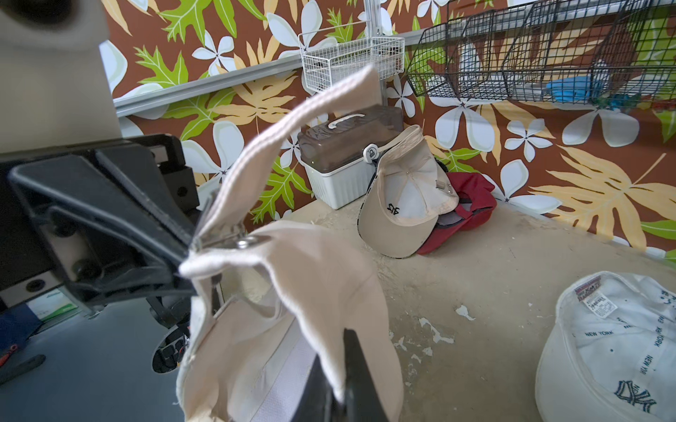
(1) Looking at this photo, what's the depth of the surface at [519, 14]? No need to be exact.
Solution: 18 inches
(2) What's the depth to the surface at [500, 378]? No need to be exact.
Solution: 13 inches
(3) From this vantage point, how far off is the surface at [118, 282]? No need to be exact.
Solution: 4 inches
(4) What's the camera's distance to the surface at [140, 336]? No need to be exact.
Solution: 21 inches
